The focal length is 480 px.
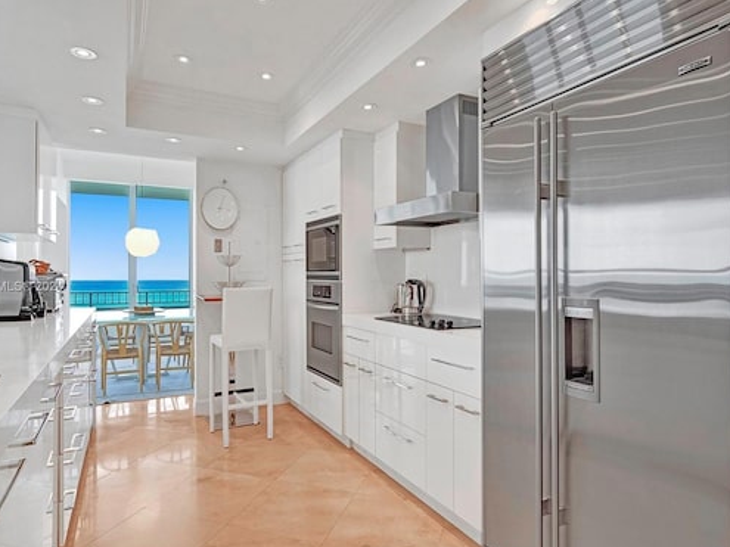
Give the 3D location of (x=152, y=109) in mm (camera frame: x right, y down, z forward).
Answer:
(-1625, -1247, 3655)

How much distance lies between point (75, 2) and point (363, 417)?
2.73 metres

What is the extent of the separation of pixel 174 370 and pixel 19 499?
5.08 meters

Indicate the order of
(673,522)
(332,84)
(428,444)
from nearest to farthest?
(673,522) < (428,444) < (332,84)

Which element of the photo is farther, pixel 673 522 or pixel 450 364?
pixel 450 364

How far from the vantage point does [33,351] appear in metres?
1.80

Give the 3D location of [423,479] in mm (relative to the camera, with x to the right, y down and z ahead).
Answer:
(316, 1120, 2592)

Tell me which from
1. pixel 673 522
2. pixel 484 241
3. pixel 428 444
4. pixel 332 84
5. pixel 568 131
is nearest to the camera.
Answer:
pixel 673 522

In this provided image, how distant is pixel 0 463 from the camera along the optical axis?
100 centimetres

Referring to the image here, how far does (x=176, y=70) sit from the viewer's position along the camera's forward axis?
336 cm

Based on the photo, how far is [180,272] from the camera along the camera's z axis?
22.5 feet

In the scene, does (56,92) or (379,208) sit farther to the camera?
(379,208)

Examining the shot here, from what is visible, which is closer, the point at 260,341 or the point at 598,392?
the point at 598,392

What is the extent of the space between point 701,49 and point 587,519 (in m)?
1.49

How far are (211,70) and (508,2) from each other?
2171 millimetres

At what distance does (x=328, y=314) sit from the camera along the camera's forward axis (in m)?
3.83

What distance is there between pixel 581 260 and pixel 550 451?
713 millimetres

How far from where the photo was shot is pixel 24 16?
77.1 inches

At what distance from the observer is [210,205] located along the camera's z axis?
4502mm

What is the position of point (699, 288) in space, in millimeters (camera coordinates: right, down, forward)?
(915, 42, 1357)

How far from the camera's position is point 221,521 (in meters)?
2.40

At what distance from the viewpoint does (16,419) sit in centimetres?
112

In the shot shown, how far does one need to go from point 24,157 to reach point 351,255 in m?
2.24
